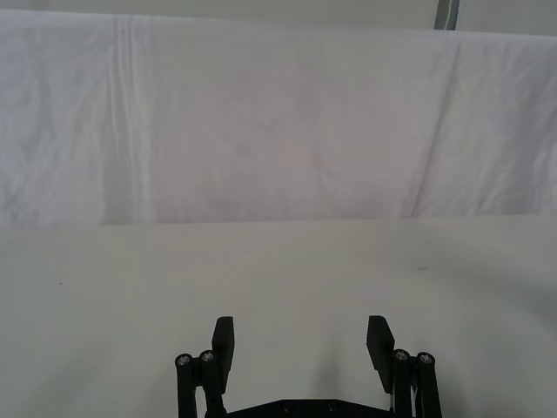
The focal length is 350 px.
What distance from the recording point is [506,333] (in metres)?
0.355

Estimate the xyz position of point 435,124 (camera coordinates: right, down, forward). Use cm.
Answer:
(26.3, -14.4, 58.7)

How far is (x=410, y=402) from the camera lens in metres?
0.131

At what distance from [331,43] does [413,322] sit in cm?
39.9

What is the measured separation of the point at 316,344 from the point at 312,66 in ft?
1.285

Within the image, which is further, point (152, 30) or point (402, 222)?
point (402, 222)

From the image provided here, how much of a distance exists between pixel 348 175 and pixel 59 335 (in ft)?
1.548

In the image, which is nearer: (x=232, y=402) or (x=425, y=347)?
(x=232, y=402)

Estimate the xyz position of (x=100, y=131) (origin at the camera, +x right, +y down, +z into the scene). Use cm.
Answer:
(-28.0, -11.9, 53.0)

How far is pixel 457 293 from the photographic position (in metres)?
0.414

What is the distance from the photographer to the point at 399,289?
16.51 inches

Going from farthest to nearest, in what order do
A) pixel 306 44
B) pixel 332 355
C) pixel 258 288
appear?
pixel 306 44 → pixel 258 288 → pixel 332 355

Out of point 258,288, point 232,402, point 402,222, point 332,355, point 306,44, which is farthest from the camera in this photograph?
point 402,222

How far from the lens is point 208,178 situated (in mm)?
585

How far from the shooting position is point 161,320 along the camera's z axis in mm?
365

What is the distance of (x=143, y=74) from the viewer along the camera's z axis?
19.64 inches

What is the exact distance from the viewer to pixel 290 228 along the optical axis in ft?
1.822

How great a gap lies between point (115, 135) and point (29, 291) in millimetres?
252

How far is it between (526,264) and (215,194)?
1.592ft

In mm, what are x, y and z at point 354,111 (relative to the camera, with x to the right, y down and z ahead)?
(119, -159, 560)

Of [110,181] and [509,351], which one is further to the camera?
[110,181]

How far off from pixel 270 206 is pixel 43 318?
14.46 inches

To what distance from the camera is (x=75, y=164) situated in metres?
0.549
